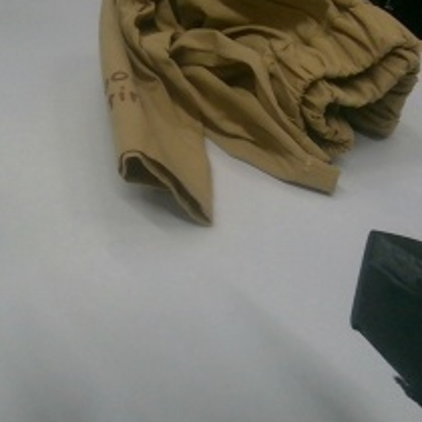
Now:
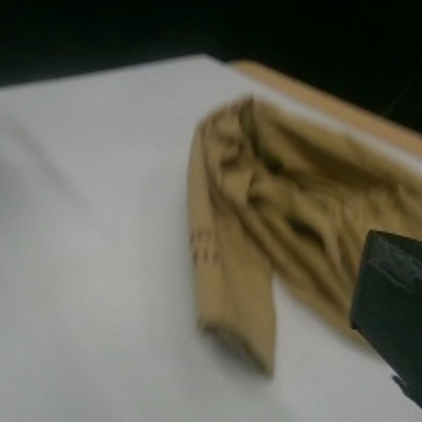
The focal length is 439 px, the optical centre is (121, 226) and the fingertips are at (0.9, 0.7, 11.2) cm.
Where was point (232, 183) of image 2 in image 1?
[150, 43]
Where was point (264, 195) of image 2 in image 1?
[186, 45]
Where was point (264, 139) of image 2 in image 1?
out of view
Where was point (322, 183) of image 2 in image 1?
[248, 30]
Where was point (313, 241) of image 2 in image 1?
[244, 89]
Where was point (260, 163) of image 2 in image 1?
[180, 25]
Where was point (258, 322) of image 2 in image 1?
[190, 169]
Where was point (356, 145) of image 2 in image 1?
out of view
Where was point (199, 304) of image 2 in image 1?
[117, 140]
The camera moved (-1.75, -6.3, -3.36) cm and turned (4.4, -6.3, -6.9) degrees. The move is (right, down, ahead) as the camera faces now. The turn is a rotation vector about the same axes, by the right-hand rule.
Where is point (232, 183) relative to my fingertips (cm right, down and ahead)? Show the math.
Match in image 1: (150, 43)
Lens distortion: small
Corrected for the turn = (150, 43) rotated by (-4.4, 6.3, 6.9) degrees = (217, 86)
Shift in y = 86 - 183 = -97 px
Pixels from centre = 86 - 226 = -140 px
Depth = (focal length * move down - pixels from centre * move ahead) / shift = (439 * (-6.3) - (-140) * (-3.36)) / (-97) = (-2765.7 - 470.4) / (-97) = -3236.1 / (-97) = 33.4 cm
Right of the camera = (x - centre x) * depth / focal length = (232 - 121) * 33.4 / 439 = 8.4 cm
Down from the camera = (y - centre y) * depth / focal length = (183 - 226) * 33.4 / 439 = -3.3 cm
From the fingertips = (right, down, depth) - fingertips = (8.4, -3.3, 33.4) - (0.9, 0.7, 11.2) = (7.5, -4.0, 22.2) cm
Between the fingers? no
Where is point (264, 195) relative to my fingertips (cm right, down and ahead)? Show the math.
Match in image 1: (186, 45)
Lens distortion: small
Corrected for the turn = (186, 45) rotated by (-4.4, 6.3, 6.9) degrees = (253, 91)
Shift in y = 91 - 195 = -104 px
Pixels from centre = 91 - 226 = -135 px
Depth = (focal length * move down - pixels from centre * move ahead) / shift = (439 * (-6.3) - (-135) * (-3.36)) / (-104) = (-2765.7 - 453.6) / (-104) = -3219.3 / (-104) = 31.0 cm
Right of the camera = (x - centre x) * depth / focal length = (264 - 121) * 31.0 / 439 = 10.1 cm
Down from the camera = (y - centre y) * depth / focal length = (195 - 226) * 31.0 / 439 = -2.2 cm
From the fingertips = (right, down, depth) - fingertips = (10.1, -2.2, 31.0) - (0.9, 0.7, 11.2) = (9.2, -2.9, 19.8) cm
Between the fingers? no
